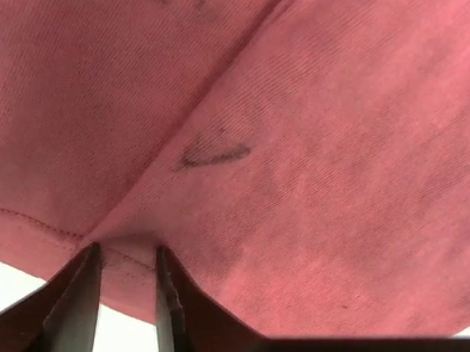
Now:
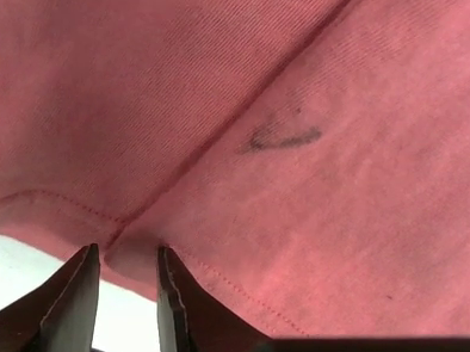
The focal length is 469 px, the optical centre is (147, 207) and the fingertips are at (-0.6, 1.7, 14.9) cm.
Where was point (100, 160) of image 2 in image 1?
[49, 180]
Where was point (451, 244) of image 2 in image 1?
[398, 254]
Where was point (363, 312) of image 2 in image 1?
[321, 321]
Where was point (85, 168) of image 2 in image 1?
[36, 188]
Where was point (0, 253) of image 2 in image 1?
out of view
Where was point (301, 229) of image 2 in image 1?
[250, 241]
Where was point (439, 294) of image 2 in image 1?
[394, 303]
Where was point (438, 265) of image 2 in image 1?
[389, 275]
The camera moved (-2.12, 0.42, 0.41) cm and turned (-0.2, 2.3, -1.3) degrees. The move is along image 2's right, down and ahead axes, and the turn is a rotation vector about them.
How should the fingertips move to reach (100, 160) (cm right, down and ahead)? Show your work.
Match in image 1: (49, 180)
Lens distortion: small
Corrected for the turn = (49, 180) rotated by (0.2, -2.3, 1.3) degrees = (30, 176)
Parallax in x = 30 - 100 = -70 px
Pixels from centre = 30 - 147 = -117 px
Depth = (focal length * move right - pixels from centre * move ahead) / parallax = (469 * (-2.12) - (-117) * 0.41) / (-70) = (-994.28 - (-47.97)) / (-70) = -946.31 / (-70) = 13.5 cm
Right of the camera = (x - centre x) * depth / focal length = (100 - 147) * 13.5 / 469 = -1.4 cm
Down from the camera = (y - centre y) * depth / focal length = (160 - 207) * 13.5 / 469 = -1.4 cm
From the fingertips = (right, down, depth) - fingertips = (-1.4, -1.4, 13.5) - (-0.6, 1.7, 14.9) = (-0.8, -3.1, -1.4) cm
Would closing now pinch that exact spot? no
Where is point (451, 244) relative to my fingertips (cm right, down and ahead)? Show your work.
Match in image 1: (398, 254)
Lens distortion: small
Corrected for the turn = (398, 254) rotated by (0.2, -2.3, 1.3) degrees = (373, 257)
Parallax in x = 373 - 451 = -78 px
Pixels from centre = 373 - 147 = 226 px
Depth = (focal length * move right - pixels from centre * move ahead) / parallax = (469 * (-2.12) - 226 * 0.41) / (-78) = (-994.28 - 92.66) / (-78) = -1086.94 / (-78) = 13.9 cm
Right of the camera = (x - centre x) * depth / focal length = (451 - 147) * 13.9 / 469 = 9.0 cm
Down from the camera = (y - centre y) * depth / focal length = (244 - 207) * 13.9 / 469 = 1.1 cm
From the fingertips = (right, down, depth) - fingertips = (9.0, 1.1, 13.9) - (-0.6, 1.7, 14.9) = (9.6, -0.6, -1.0) cm
Would closing now pinch that exact spot? no
